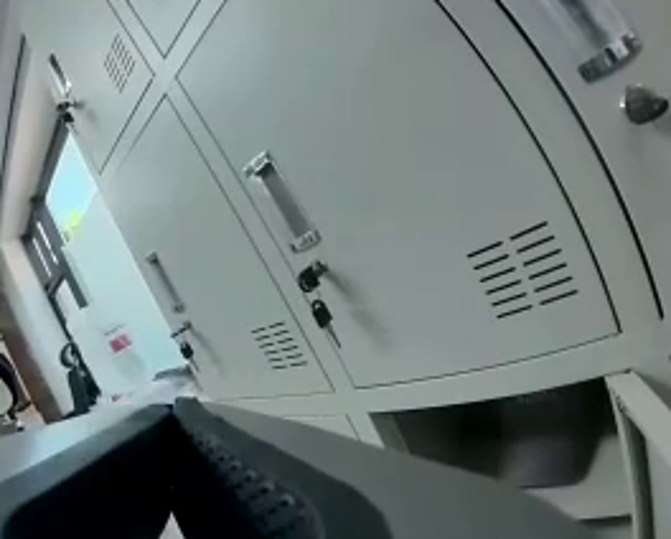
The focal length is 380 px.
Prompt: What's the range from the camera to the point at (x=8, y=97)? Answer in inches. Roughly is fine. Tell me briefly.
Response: It's 59 inches away.

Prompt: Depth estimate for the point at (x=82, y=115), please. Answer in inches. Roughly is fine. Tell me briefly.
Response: Depth: 20 inches.

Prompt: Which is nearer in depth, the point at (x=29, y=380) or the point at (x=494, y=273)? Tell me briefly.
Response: The point at (x=494, y=273), it seems.

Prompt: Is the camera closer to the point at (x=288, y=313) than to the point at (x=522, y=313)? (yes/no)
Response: No

